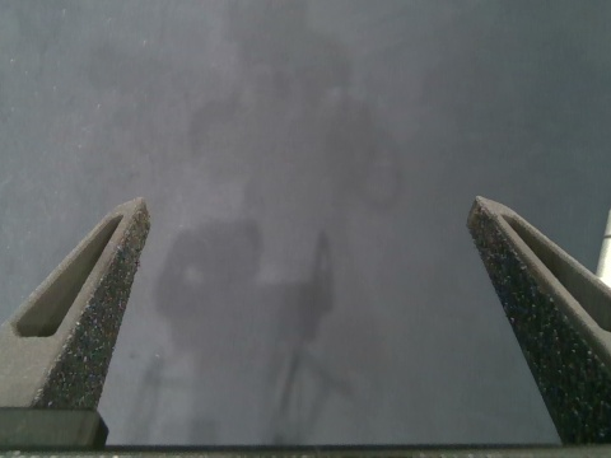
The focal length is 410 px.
Looking through the camera, the spot at <241, 26> is about 300 mm away.
The spot at <82, 319> and the spot at <330, 249> sit about 250 mm from each other.
For the spot at <82, 319> versus the spot at <32, 89>, closer to the camera is the spot at <82, 319>.
Along the camera's viewing axis, the spot at <363, 423> is 330 mm out.
Seen from the camera, the spot at <330, 249> lies at a depth of 320 mm.
